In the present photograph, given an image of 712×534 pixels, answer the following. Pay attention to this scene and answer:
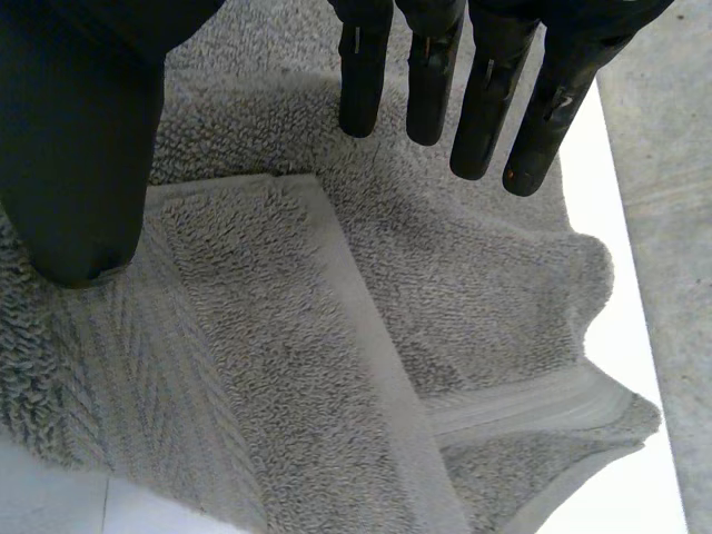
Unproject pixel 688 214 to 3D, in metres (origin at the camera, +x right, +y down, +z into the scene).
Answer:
(0.375, -0.055, 0.484)

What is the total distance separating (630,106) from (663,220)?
157 millimetres

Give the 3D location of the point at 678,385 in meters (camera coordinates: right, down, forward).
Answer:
(0.348, 0.131, 0.464)

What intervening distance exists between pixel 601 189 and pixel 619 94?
17.1cm

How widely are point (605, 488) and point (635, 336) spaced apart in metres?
0.20

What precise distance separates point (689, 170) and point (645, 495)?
0.35 metres

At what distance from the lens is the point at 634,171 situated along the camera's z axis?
532 mm

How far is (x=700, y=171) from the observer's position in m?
0.48

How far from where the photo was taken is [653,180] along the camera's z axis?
1.690 ft

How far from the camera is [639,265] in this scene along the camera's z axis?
510 millimetres

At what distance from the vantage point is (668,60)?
52.6 cm

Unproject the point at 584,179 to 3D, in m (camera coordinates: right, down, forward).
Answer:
(0.239, -0.086, 0.448)

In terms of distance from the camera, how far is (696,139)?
19.29 inches

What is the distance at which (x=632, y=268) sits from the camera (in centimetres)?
50.2

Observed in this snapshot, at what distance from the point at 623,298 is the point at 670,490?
0.19 metres

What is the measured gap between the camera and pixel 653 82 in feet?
1.75

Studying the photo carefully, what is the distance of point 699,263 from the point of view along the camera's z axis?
0.47 metres
